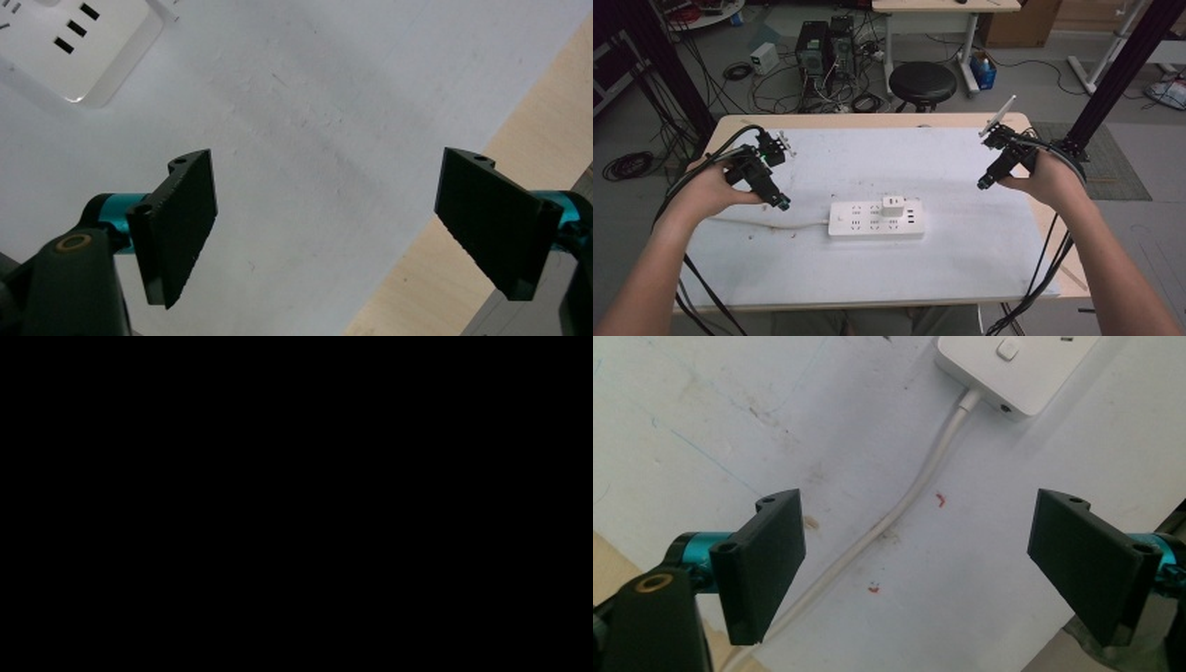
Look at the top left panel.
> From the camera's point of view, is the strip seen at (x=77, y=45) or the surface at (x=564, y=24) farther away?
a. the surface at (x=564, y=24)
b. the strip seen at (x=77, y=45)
a
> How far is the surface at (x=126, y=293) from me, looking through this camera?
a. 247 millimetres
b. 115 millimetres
a
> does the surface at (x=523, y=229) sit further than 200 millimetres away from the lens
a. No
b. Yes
a
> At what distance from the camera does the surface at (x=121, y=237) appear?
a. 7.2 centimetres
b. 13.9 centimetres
a
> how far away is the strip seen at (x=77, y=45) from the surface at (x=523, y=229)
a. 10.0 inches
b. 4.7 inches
a
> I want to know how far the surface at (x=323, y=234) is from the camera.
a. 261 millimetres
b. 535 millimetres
a
